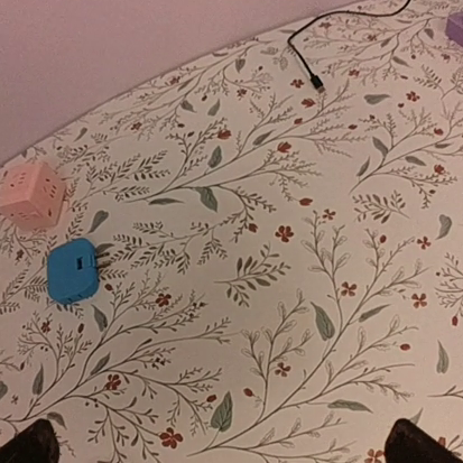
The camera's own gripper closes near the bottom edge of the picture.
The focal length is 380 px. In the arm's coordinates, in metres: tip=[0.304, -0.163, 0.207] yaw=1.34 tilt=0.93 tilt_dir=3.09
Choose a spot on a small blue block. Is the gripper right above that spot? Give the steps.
Small blue block: at (73, 279)
Spot straight below the gripper: (284, 438)
Error right in the picture ≈ -0.204 m
Error up in the picture ≈ 0.149 m
Picture right, in the arm's axes = (cos(yaw), sin(yaw)) = (cos(1.34), sin(1.34)) = (0.229, 0.973)
Picture up, in the arm's axes = (-sin(yaw), cos(yaw)) = (-0.973, 0.229)
Move = error right × picture right + error up × picture up = -0.204 × (0.229, 0.973) + 0.149 × (-0.973, 0.229) = (-0.192, -0.164) m
Target = tip + move = (0.304, -0.163) + (-0.192, -0.164) = (0.112, -0.327) m
Distance to move = √((-0.192)² + (-0.164)²) = 0.253 m
Lined up (within 0.02 m)? 0.253 ≥ 0.02, so no
